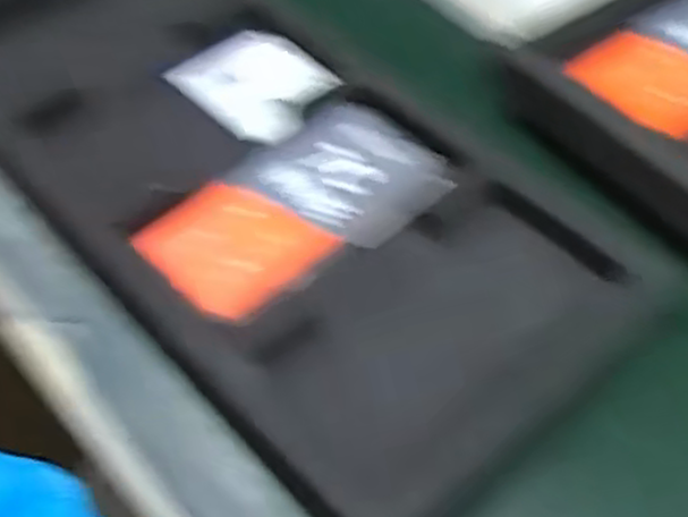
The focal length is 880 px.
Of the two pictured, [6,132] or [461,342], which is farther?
[6,132]

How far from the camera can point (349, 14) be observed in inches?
27.35

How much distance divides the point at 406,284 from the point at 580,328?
9.7 cm

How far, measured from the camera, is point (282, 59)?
23.77 inches

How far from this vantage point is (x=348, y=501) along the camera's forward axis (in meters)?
0.396

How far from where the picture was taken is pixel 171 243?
1.627 ft

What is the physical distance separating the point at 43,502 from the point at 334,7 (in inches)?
18.72

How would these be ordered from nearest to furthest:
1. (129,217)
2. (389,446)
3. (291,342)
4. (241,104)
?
(389,446)
(291,342)
(129,217)
(241,104)

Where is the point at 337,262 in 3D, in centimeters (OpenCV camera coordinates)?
(-0.4, 0.2, 49.3)

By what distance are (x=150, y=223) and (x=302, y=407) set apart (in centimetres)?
14.6

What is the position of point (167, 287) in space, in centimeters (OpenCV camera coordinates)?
(-9.4, 1.5, 47.9)

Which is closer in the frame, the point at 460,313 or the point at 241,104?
the point at 460,313

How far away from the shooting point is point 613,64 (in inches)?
21.93

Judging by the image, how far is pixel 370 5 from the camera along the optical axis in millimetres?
687

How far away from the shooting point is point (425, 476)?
0.397 m

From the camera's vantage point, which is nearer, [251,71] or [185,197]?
[185,197]

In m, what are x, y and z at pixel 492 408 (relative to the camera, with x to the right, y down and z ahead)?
(0.070, 0.071, 0.415)

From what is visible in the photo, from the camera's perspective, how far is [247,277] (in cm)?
48.3

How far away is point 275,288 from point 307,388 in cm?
6.9

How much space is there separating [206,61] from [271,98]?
58 millimetres

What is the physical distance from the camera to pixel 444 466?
1.312 feet

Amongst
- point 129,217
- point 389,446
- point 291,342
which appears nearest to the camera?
point 389,446

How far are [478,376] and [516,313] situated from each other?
1.77 inches
